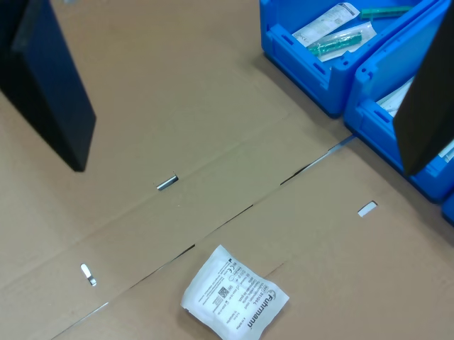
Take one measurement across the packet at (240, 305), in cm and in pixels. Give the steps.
Actual span ≈ 8.2 cm
Edge pixels: (197, 272), (267, 326)
Apparent span = √((267 − 197)² + (326 − 272)²) = 88 px
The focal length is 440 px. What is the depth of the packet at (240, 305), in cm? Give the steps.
Depth = focal length × actual span ÷ apparent span = 440 × 8.2 ÷ 88 = 41.0 cm
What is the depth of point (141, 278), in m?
0.447
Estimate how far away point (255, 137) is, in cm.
54.9
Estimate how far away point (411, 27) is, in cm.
49.9
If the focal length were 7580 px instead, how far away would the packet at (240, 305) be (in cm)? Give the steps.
Depth = focal length × actual span ÷ apparent span = 7580 × 8.2 ÷ 88 = 706.3 cm
